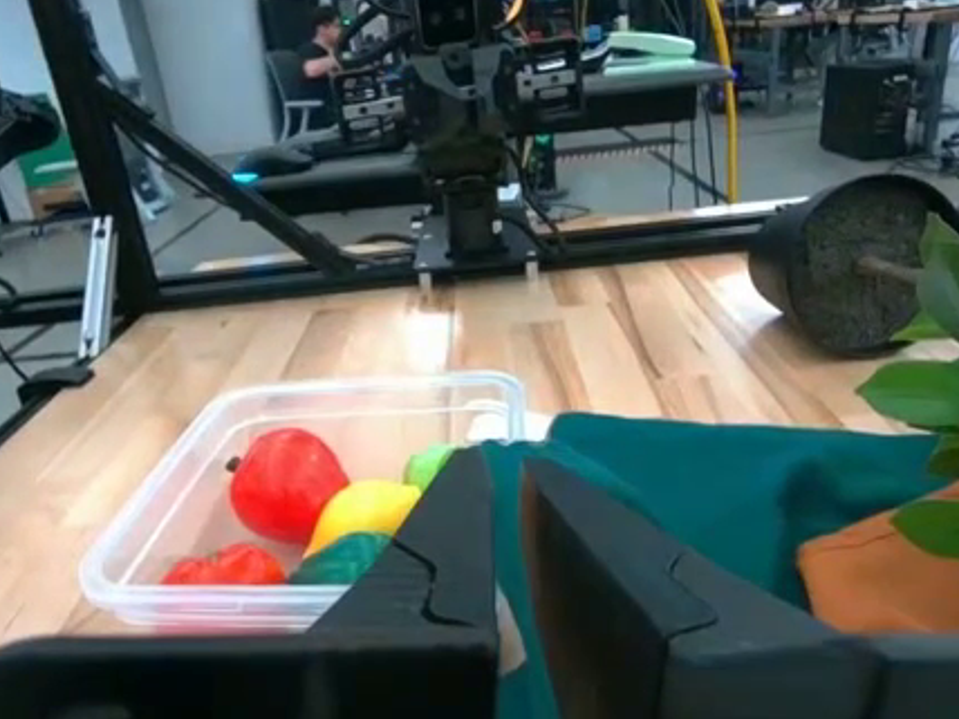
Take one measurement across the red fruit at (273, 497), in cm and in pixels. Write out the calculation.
Actual size ≈ 5.5 cm
Edges: (251, 530), (314, 437)
Size in the image = sqrt((314 - 251)^2 + (530 - 437)^2) = 112 px
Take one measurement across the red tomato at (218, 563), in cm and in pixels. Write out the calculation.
Actual size ≈ 4.1 cm
Edges: (178, 563), (276, 563)
Size in the image = 276 - 178 = 98 px
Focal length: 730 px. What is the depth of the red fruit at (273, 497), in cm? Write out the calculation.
Depth = focal length * actual size / size in the image = 730 * 5.5 / 112 = 35.8 cm
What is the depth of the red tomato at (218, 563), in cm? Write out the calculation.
Depth = focal length * actual size / size in the image = 730 * 4.1 / 98 = 30.5 cm
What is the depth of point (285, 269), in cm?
79.2
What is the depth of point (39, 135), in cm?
89.9
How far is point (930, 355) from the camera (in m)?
0.479
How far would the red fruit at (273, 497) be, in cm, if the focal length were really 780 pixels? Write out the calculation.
Depth = focal length * actual size / size in the image = 780 * 5.5 / 112 = 38.3 cm
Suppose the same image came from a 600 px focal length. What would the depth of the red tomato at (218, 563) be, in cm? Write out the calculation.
Depth = focal length * actual size / size in the image = 600 * 4.1 / 98 = 25.1 cm
